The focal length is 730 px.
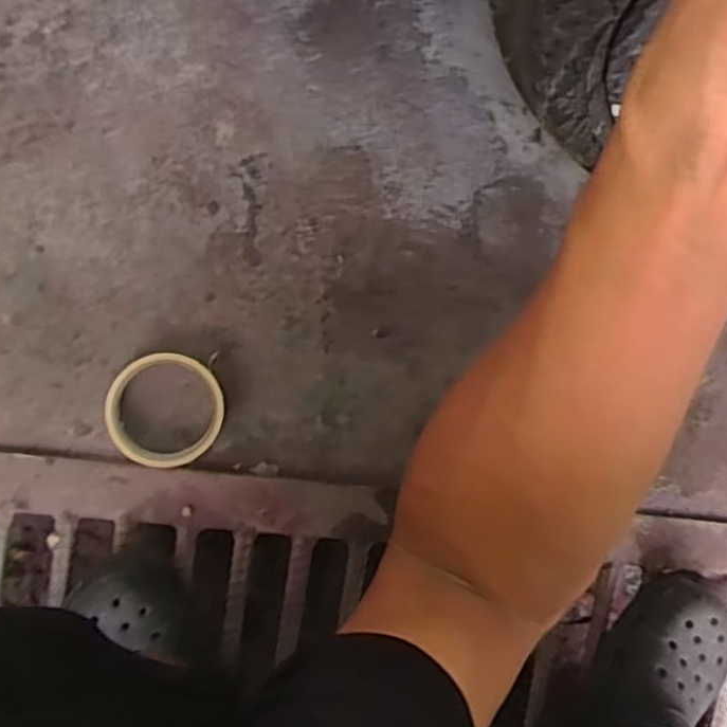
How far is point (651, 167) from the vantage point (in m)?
0.212

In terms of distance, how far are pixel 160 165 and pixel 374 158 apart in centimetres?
17.5

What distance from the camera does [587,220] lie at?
0.234m

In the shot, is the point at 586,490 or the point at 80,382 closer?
the point at 586,490

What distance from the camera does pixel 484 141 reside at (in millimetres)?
622

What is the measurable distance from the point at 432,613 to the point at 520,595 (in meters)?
0.036

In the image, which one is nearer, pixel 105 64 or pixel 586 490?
pixel 586 490

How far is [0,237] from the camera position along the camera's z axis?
58.3cm

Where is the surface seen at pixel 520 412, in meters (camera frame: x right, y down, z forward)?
(0.057, 0.018, 0.266)

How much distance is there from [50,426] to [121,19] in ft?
1.089

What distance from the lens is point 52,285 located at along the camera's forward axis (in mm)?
599

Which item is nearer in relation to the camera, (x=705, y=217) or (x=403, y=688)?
(x=705, y=217)

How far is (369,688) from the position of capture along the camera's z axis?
262 millimetres

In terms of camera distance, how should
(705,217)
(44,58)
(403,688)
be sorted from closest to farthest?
1. (705,217)
2. (403,688)
3. (44,58)

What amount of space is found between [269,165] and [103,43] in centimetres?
15.7

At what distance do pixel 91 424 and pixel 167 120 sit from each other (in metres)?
0.256

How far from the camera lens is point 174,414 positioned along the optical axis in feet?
1.989

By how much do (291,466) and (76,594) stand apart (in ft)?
0.661

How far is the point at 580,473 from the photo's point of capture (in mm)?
271

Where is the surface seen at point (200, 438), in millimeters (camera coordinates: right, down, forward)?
(-136, 63, 609)

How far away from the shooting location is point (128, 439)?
598mm

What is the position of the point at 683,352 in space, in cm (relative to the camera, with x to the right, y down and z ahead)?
(10.6, -0.4, 24.4)

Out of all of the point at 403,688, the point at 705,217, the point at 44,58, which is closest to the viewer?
the point at 705,217
